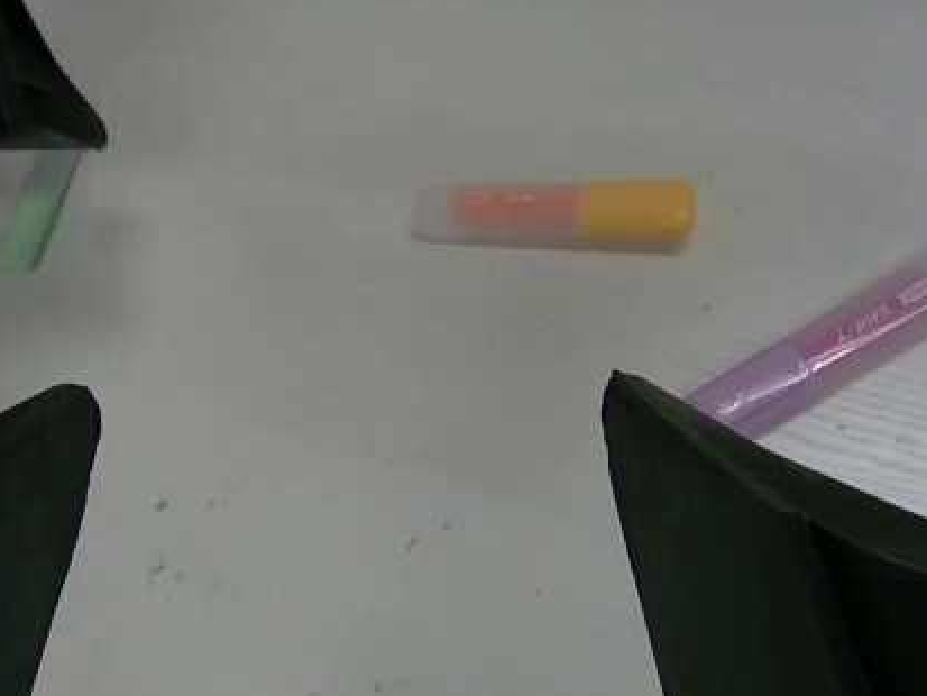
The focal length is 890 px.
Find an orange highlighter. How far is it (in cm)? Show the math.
Pixel: (647, 216)
Edge pixels: (414, 215), (694, 215)
Apparent span = 694 - 414 = 280 px
True span: about 12.0 cm
Depth = focal length * true span / apparent span = 890 * 12.0 / 280 = 38.1 cm
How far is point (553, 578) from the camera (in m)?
0.319
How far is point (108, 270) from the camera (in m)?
0.451
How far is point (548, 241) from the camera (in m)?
0.371
